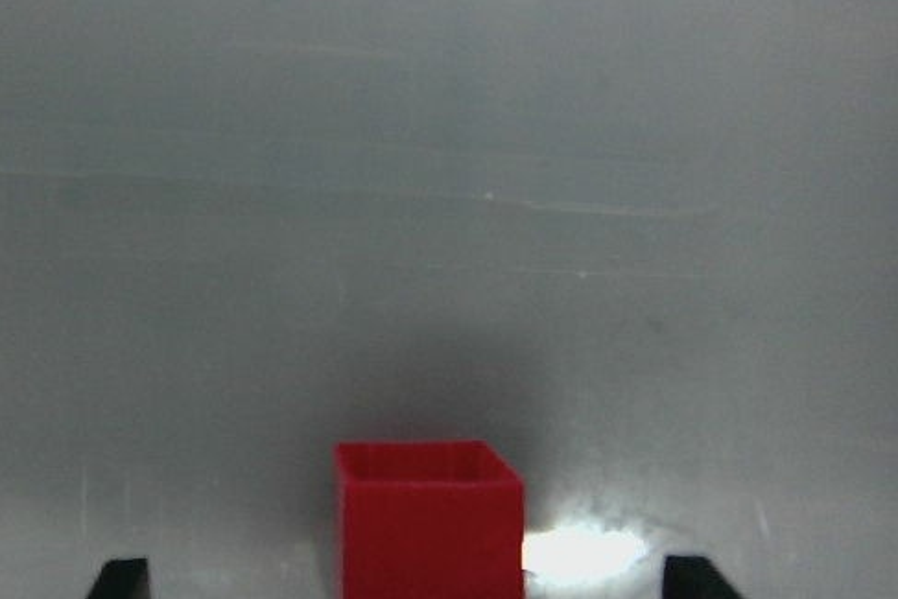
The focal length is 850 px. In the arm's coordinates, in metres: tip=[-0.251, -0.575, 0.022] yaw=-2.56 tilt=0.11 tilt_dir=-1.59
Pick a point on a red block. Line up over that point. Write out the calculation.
Red block: pixel (432, 509)
Going straight down, the gripper lands at: (410, 569)
Gap right in the picture ≈ 0.002 m
Gap up in the picture ≈ 0.016 m
Picture right, in the arm's axes = (cos(yaw), sin(yaw)) = (cos(-2.56), sin(-2.56)) = (-0.836, -0.549)
Picture up, in the arm's axes = (-sin(yaw), cos(yaw)) = (0.549, -0.836)
Move = gap right * picture right + gap up * picture up = 0.002 * (-0.836, -0.549) + 0.016 * (0.549, -0.836) = (0.007, -0.014) m
Target = tip + move = (-0.251, -0.575) + (0.007, -0.014) = (-0.244, -0.589) m
Length of the move = sqrt(0.007^2 + (-0.014)^2) = 0.016 m
Lined up before moving (within 0.02 m)? 0.016 < 0.02, so yes
